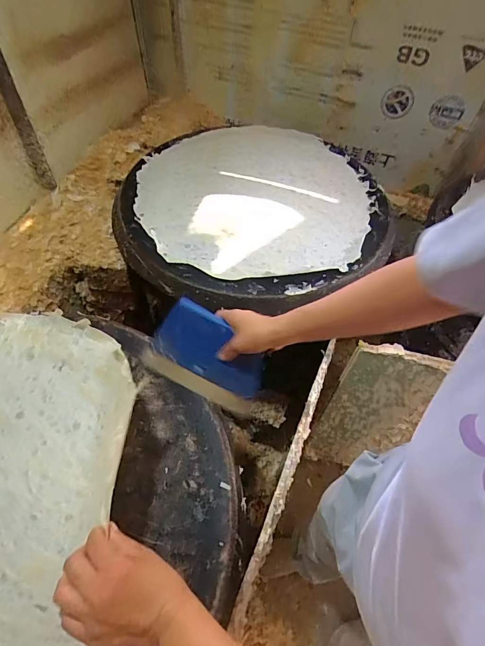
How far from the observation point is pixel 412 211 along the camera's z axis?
3.887 ft

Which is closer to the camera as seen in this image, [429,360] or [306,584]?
[429,360]

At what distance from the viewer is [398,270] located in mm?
425

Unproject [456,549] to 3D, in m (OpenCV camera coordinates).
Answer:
(0.127, 0.134, 0.221)

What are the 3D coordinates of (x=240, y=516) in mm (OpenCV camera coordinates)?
(-3, 259, 497)

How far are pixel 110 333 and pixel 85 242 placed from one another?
1.193 feet

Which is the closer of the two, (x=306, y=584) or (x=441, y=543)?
(x=441, y=543)

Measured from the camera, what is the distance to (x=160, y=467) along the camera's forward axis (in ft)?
1.671

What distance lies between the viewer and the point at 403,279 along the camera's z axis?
42.4 cm

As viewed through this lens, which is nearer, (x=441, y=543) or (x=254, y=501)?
(x=441, y=543)

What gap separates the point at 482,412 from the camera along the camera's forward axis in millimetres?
208

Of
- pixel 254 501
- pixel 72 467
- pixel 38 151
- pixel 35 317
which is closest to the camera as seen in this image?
pixel 72 467

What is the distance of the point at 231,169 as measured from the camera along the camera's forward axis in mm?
857

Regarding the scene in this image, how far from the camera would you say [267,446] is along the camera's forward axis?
1.209m

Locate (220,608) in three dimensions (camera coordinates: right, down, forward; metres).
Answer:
(-0.025, 0.330, 0.430)

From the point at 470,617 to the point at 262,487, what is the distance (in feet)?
3.423

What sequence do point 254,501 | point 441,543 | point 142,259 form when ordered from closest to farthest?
1. point 441,543
2. point 142,259
3. point 254,501

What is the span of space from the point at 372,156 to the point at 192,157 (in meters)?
0.607

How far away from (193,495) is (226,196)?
586mm

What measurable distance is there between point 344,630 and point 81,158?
1.412 metres

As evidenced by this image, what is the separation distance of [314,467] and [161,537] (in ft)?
2.797

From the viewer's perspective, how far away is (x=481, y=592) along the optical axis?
0.656ft

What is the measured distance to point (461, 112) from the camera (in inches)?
40.13
